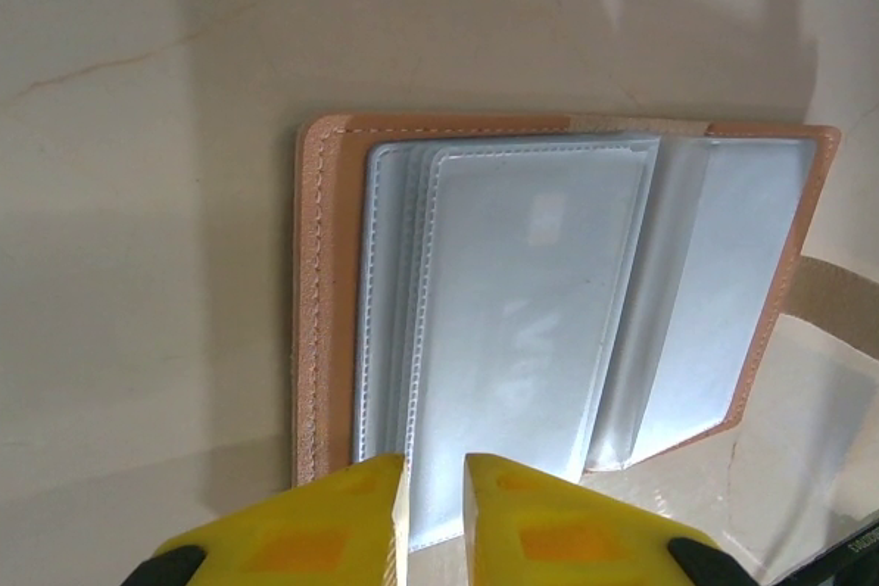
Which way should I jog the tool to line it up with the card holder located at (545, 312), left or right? Pretty sure it's right.
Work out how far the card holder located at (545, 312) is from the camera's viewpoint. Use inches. I'd estimate 5.0 inches.
